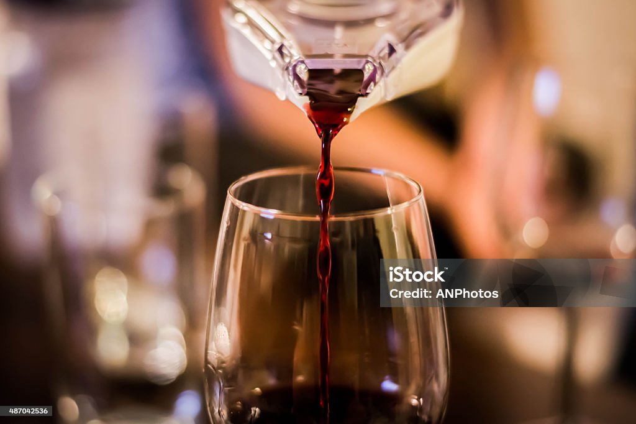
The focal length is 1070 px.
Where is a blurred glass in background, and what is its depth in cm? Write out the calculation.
Pixel: (124, 294)
Endpoints: (109, 179), (126, 418)
Span in pixels = sqrt((126 - 109)^2 + (418 - 179)^2) = 240 px
Actual span: about 11.9 cm
Distance = focal length * actual span / span in pixels = 1070 * 11.9 / 240 = 53.1 cm
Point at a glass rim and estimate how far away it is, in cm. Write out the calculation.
Pixel: (317, 215)
Endpoints: (227, 194), (423, 196)
Span in pixels = sqrt((423 - 227)^2 + (196 - 194)^2) = 196 px
Actual span: about 6.6 cm
Distance = focal length * actual span / span in pixels = 1070 * 6.6 / 196 = 36.0 cm
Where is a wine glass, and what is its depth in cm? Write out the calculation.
Pixel: (290, 307)
Endpoints: (300, 167), (338, 421)
Span in pixels = sqrt((338 - 300)^2 + (421 - 167)^2) = 257 px
Actual span: about 8.6 cm
Distance = focal length * actual span / span in pixels = 1070 * 8.6 / 257 = 35.8 cm
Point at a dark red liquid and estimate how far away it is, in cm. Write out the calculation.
Pixel: (328, 125)
Endpoints: (323, 421), (330, 69)
Span in pixels = sqrt((330 - 323)^2 + (421 - 69)^2) = 352 px
Actual span: about 13.2 cm
Distance = focal length * actual span / span in pixels = 1070 * 13.2 / 352 = 40.1 cm
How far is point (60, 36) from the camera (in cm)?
57.1
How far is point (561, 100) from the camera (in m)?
0.54
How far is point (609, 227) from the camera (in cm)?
51.1
